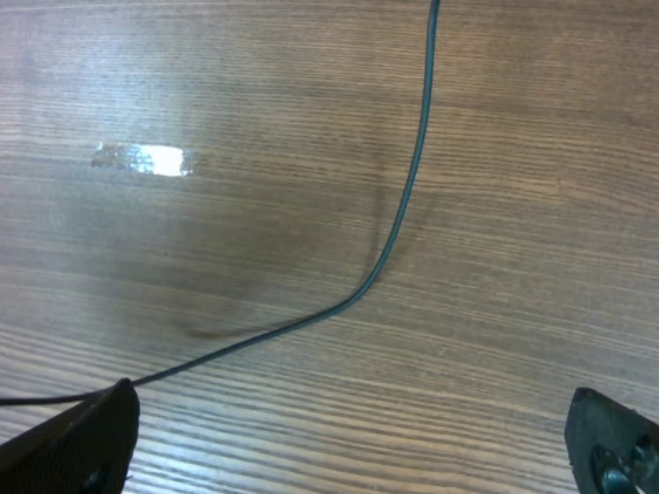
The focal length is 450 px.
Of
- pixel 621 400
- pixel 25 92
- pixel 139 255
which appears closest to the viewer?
pixel 621 400

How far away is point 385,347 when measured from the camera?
0.881ft

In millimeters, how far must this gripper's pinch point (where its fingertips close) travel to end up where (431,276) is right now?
178

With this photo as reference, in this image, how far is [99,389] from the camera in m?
0.312

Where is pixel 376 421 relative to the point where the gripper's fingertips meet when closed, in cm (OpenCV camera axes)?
(2.4, 7.2, 17.5)

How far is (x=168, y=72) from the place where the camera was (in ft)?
0.987

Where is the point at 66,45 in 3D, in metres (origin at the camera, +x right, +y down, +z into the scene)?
(-0.183, -0.141, 0.319)

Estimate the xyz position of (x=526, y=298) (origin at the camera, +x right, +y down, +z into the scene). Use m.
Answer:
(0.114, 0.030, 0.251)

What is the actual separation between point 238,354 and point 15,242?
18.4 centimetres

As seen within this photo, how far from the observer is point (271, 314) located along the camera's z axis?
285 mm

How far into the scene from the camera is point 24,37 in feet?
1.071

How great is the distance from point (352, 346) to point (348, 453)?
2.61 inches

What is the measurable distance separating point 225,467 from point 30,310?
17.7 centimetres

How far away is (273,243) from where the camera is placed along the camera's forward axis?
28.4 cm

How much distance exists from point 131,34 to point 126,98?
1.70 inches

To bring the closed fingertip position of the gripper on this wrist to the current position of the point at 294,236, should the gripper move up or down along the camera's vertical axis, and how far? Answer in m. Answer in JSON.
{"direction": "up", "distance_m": 0.041}

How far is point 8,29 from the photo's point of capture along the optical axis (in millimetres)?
329

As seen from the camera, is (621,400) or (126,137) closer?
(621,400)

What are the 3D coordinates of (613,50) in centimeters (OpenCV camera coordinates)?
(16.0, -11.1, 24.1)

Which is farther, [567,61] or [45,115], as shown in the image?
[45,115]

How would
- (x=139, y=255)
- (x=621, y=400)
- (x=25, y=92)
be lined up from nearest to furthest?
(x=621, y=400) < (x=139, y=255) < (x=25, y=92)

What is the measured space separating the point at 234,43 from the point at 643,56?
0.244 metres

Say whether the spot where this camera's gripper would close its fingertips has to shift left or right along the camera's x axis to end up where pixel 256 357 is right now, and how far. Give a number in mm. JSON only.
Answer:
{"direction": "left", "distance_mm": 51}

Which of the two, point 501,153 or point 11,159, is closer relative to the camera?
point 501,153

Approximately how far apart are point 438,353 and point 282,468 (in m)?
0.124

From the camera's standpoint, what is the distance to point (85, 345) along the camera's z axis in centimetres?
31.4

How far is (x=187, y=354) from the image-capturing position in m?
0.297
